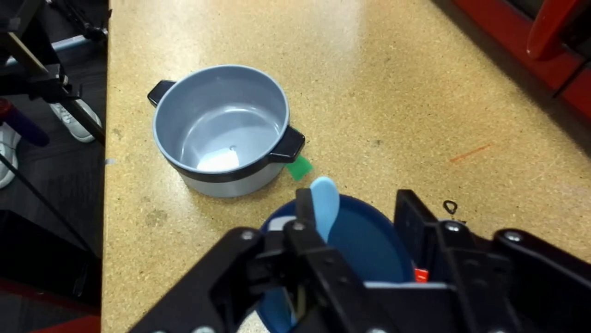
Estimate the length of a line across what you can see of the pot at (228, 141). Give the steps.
Real size ≈ 13.2 cm
Opposite edges: (199, 70), (253, 191)
Apparent size = √((253 − 199)² + (191 − 70)²) = 133 px
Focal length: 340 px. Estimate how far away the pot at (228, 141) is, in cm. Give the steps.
Distance from the camera = focal length × real size / apparent size = 340 × 13.2 / 133 = 33.7 cm
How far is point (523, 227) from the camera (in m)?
0.31
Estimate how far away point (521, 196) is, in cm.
32.1
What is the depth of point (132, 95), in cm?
40.0
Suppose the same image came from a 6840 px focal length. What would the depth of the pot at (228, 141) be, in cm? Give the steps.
Distance from the camera = focal length × real size / apparent size = 6840 × 13.2 / 133 = 678.9 cm
